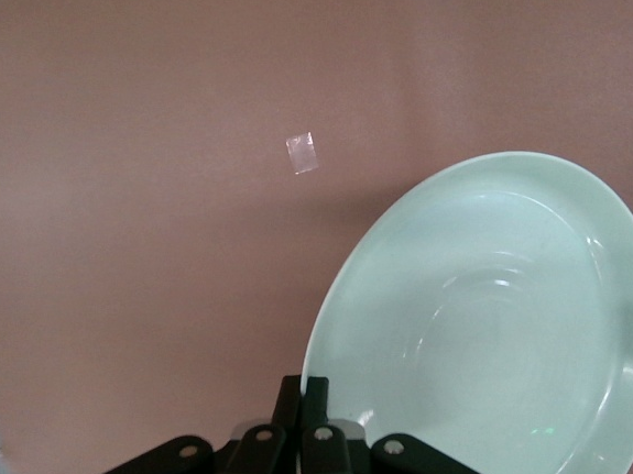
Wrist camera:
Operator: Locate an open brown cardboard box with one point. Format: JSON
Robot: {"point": null}
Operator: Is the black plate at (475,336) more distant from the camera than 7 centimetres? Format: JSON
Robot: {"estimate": null}
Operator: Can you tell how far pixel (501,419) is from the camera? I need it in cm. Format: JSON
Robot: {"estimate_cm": 17.8}
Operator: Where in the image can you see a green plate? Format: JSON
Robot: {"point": [493, 322]}
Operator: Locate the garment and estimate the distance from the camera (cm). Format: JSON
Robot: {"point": null, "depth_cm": null}
